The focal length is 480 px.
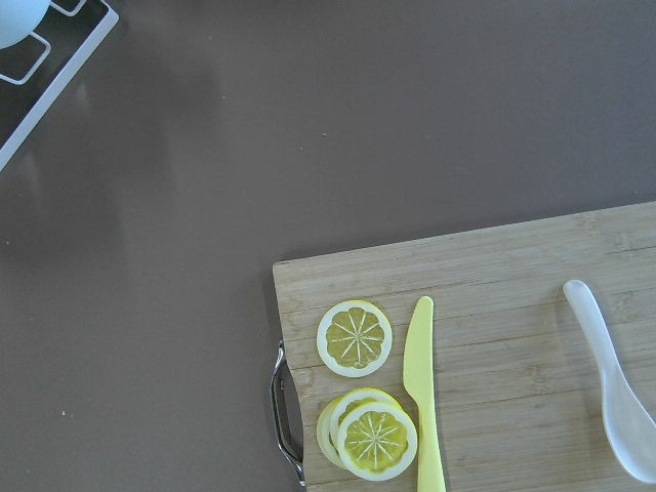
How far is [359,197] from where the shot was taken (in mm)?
390

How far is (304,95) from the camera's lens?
15.60 inches

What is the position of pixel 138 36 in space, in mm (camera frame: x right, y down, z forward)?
(-163, -182, 408)

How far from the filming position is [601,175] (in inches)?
14.83

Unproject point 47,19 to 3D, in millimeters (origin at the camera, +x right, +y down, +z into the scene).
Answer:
(-241, -196, 406)

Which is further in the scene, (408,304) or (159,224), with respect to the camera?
(159,224)

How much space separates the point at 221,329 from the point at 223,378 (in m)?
0.04

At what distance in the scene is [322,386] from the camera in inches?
14.63

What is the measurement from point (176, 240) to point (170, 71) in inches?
5.68

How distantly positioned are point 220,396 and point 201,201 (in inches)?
6.39

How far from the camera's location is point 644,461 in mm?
343

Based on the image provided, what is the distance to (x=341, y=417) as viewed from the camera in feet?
1.17

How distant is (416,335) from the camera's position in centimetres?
36.4

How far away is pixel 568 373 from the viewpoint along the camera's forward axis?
36.0cm

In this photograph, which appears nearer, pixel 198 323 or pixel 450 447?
pixel 450 447

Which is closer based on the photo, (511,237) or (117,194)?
(511,237)

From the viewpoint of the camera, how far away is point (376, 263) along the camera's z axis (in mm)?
372

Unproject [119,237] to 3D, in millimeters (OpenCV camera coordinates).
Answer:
(-177, -10, 404)

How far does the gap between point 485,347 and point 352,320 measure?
10.4 centimetres

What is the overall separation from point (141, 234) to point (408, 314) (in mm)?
230

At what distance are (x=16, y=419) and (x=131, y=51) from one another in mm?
330
